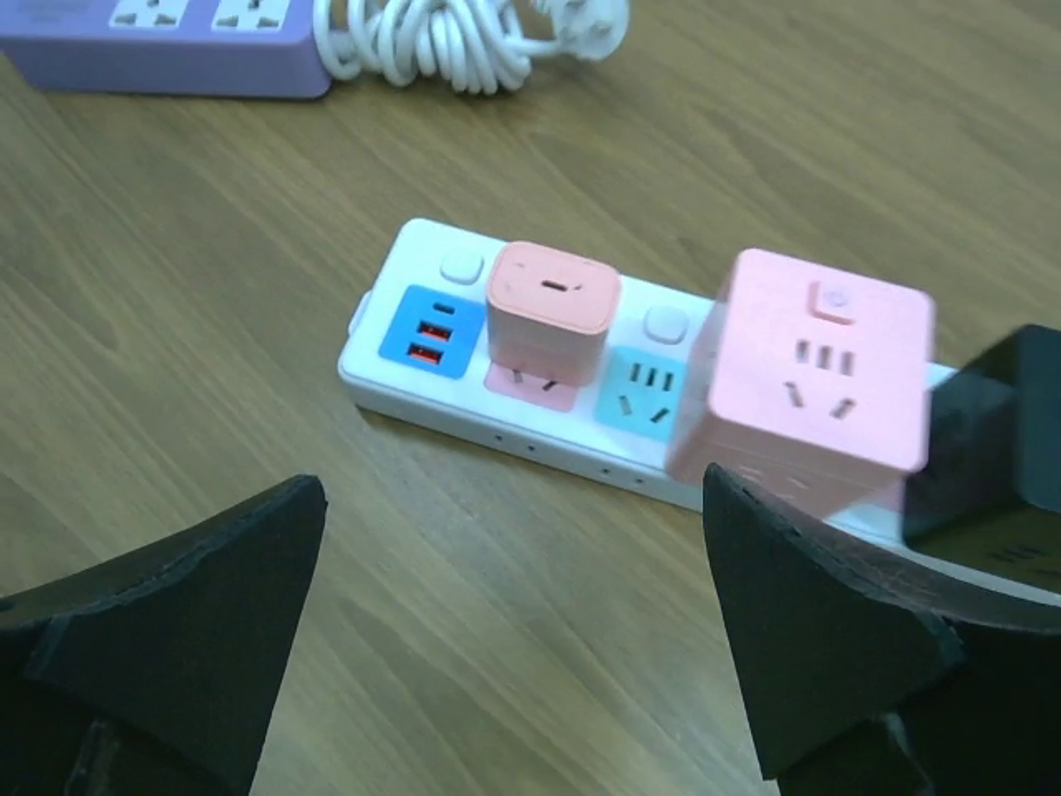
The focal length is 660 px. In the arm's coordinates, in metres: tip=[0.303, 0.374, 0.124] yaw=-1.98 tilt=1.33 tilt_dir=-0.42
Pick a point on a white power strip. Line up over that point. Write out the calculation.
White power strip: at (440, 257)
Where the gripper would land: (510, 578)
Gap right in the image ≈ -0.029 m
Gap up in the image ≈ 0.118 m
Image right, in the arm's axes = (cos(yaw), sin(yaw)) = (cos(-1.98), sin(-1.98)) = (-0.398, -0.917)
Image up, in the arm's axes = (-sin(yaw), cos(yaw)) = (0.917, -0.398)
Move = gap right × image right + gap up × image up = -0.029 × (-0.398, -0.917) + 0.118 × (0.917, -0.398) = (0.120, -0.020) m
New position = tip + move = (0.303, 0.374) + (0.120, -0.020) = (0.423, 0.354) m
Distance to move = √(0.120² + (-0.020)²) = 0.122 m
Lined up before the move (within 0.02 m)? 0.122 ≥ 0.02, so no
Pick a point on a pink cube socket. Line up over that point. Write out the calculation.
Pink cube socket: at (551, 299)
Where the gripper would land: (510, 578)
Gap right in the image ≈ 0.012 m
Gap up in the image ≈ 0.072 m
Image right, in the arm's axes = (cos(yaw), sin(yaw)) = (cos(-1.98), sin(-1.98)) = (-0.398, -0.917)
Image up, in the arm's axes = (-sin(yaw), cos(yaw)) = (0.917, -0.398)
Move = gap right × image right + gap up × image up = 0.012 × (-0.398, -0.917) + 0.072 × (0.917, -0.398) = (0.061, -0.040) m
New position = tip + move = (0.303, 0.374) + (0.061, -0.040) = (0.364, 0.334) m
Distance to move = √(0.061² + (-0.040)²) = 0.073 m
Lined up before the move (within 0.02 m)? 0.073 ≥ 0.02, so no
